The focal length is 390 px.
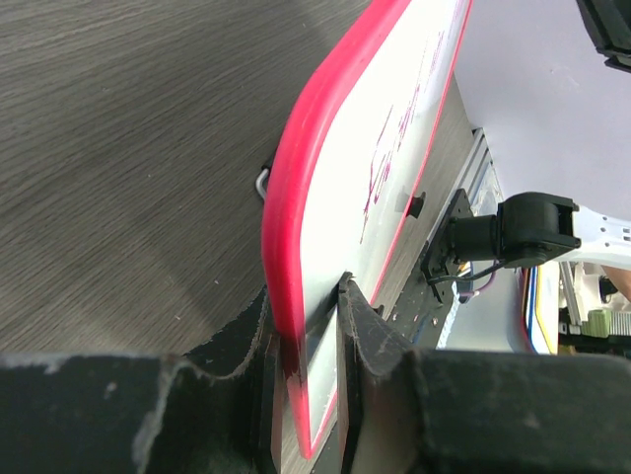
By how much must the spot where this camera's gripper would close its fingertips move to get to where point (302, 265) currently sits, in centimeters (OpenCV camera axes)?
(0.0, -1.2, -5.7)

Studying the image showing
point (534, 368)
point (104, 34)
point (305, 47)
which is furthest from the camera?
point (305, 47)

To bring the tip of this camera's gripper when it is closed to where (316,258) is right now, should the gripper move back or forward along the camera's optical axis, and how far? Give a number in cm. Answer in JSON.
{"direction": "back", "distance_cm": 4.5}

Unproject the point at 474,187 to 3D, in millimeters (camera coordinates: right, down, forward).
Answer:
(283, -93, 689)

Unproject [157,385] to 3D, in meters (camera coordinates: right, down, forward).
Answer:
(-0.013, 0.012, 0.032)

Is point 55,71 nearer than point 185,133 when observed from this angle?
Yes

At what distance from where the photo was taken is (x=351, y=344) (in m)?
0.08

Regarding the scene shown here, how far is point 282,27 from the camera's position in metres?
0.33

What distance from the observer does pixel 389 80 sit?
124 millimetres

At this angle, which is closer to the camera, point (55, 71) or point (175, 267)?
point (55, 71)

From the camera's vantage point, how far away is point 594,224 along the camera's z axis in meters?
0.46

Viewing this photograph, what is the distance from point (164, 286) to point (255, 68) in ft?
0.59

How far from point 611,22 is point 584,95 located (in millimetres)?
466

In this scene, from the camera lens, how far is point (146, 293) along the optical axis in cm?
21.6

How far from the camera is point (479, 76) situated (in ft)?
2.23

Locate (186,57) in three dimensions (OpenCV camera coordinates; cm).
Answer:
(-8.5, -11.8, 25.1)

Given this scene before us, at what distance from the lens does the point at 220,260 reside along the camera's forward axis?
0.26 metres

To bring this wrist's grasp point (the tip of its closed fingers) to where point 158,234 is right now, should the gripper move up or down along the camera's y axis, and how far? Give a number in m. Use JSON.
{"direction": "up", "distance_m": 0.021}

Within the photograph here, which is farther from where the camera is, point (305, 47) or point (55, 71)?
point (305, 47)

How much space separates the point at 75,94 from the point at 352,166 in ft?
0.55

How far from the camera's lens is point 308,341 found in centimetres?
11.9

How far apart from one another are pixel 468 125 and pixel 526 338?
0.46 meters

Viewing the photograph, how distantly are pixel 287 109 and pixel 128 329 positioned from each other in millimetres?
209

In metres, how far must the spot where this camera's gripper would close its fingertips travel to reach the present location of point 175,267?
0.12

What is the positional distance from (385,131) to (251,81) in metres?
0.19

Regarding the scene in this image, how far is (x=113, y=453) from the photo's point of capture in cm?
2.9

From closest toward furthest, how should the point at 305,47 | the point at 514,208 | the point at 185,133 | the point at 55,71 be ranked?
1. the point at 55,71
2. the point at 185,133
3. the point at 305,47
4. the point at 514,208
